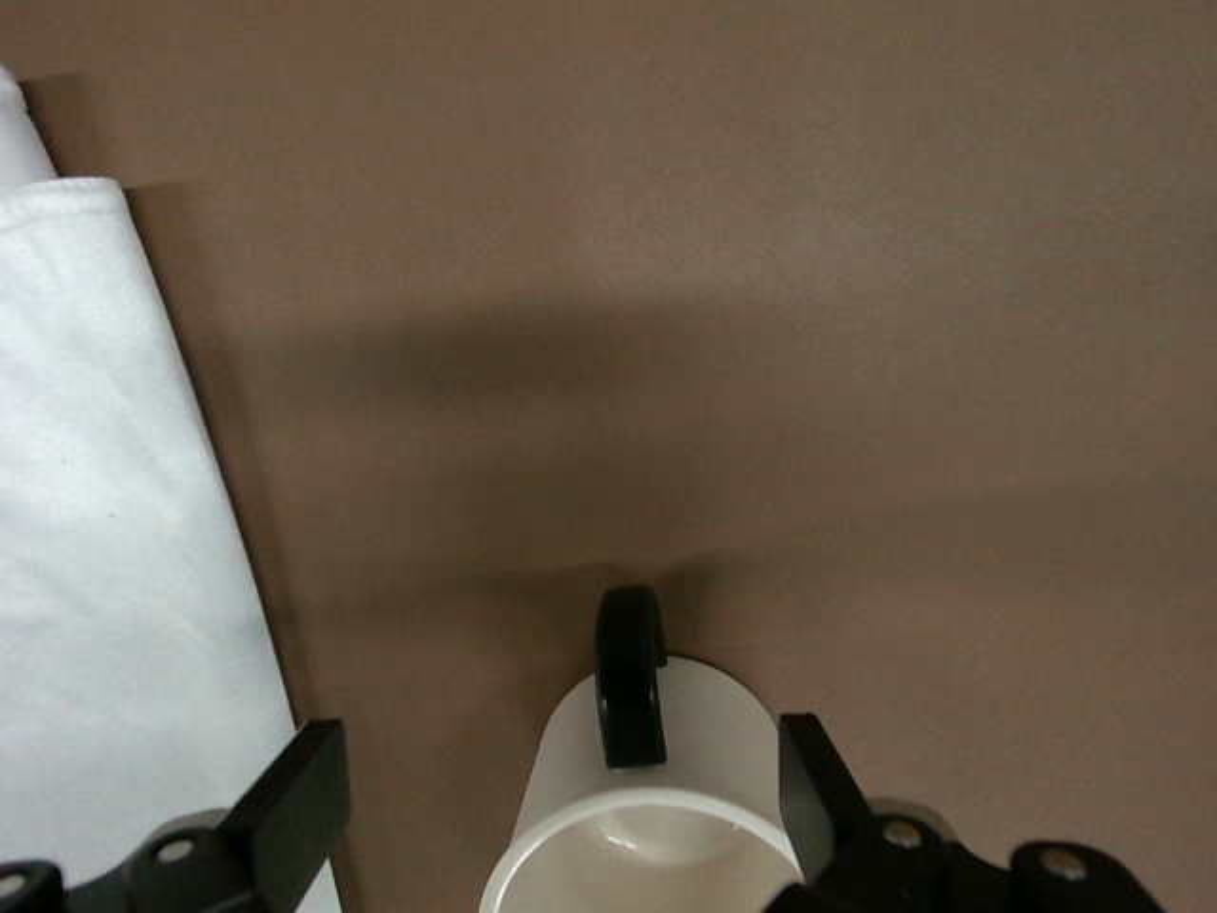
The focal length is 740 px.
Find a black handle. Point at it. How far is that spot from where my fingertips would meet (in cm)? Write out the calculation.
Where the fingertips would meet: at (564, 727), depth ≈ 16.4 cm
Black handle: at (632, 674), depth ≈ 19.2 cm
Forward = object depth − fingertip depth = 19.2 − 16.4 = 2.8 cm
Right of the fingertips ≈ 1.6 cm
Down from the fingertips ≈ -0.4 cm
Straight-line distance = √(forward² + right² + down²) = √(2.8² + 1.6² + (-0.4)²) = 3.2 cm
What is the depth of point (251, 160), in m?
0.236
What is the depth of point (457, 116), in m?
0.229
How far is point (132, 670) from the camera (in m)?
0.277
